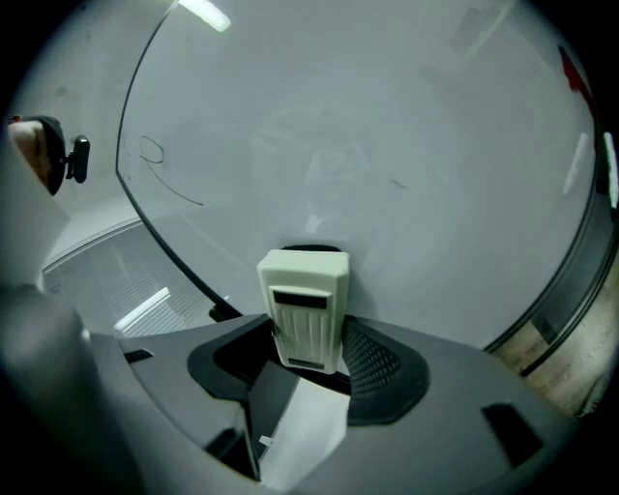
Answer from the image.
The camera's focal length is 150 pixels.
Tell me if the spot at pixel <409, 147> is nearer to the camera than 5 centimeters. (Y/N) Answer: N
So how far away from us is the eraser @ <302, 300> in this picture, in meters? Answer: 0.076 meters
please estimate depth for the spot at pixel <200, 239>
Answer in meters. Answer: 0.146 meters
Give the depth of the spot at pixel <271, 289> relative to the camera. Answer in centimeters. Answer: 7.8 centimeters
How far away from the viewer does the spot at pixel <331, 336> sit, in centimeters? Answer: 8.3 centimeters
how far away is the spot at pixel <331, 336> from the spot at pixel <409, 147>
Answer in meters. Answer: 0.125 meters
